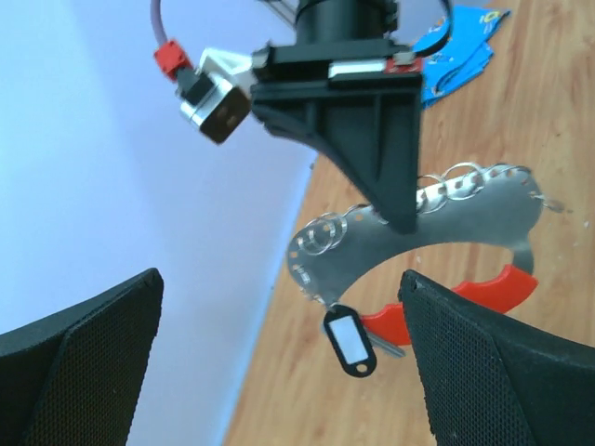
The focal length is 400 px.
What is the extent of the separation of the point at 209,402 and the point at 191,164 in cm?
48.2

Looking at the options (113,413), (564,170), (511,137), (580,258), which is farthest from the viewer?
(511,137)

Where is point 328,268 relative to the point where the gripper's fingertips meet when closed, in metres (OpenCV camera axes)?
(0.025, 0.007, 0.094)

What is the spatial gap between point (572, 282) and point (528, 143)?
0.215 m

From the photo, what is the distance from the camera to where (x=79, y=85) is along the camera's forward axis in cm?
69.5

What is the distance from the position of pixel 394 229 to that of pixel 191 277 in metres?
0.630

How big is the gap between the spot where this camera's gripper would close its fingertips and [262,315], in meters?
0.759

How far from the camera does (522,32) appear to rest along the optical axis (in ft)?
2.205

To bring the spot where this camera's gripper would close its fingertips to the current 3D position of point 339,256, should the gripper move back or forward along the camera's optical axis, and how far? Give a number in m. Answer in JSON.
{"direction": "forward", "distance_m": 0.093}

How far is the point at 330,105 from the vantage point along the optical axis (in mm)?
235

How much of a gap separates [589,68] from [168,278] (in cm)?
74.8

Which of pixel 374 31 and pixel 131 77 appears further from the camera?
pixel 131 77

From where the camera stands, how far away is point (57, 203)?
65.9cm

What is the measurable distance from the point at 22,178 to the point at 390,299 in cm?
62.2

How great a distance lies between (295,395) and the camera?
2.258 feet

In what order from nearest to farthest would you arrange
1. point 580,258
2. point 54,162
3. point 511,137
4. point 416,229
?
point 416,229 < point 580,258 < point 511,137 < point 54,162

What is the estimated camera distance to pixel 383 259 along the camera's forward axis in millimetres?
242

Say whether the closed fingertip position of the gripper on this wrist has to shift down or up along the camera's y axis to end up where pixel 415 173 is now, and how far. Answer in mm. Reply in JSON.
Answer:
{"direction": "up", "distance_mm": 48}

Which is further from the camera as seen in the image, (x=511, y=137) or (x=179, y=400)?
(x=179, y=400)

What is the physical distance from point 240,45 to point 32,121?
1.544 ft

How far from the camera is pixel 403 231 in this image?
0.232 meters

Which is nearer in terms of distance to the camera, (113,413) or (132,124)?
(113,413)

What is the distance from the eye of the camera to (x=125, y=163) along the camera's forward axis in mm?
734

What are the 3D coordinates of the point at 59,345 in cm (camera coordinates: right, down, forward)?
(-5.0, 2.6, 8.1)

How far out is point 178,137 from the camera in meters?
0.801

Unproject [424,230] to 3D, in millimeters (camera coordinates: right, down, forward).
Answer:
(74, 5, 238)

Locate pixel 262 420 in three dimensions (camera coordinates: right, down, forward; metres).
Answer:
(-0.063, 0.357, 0.717)
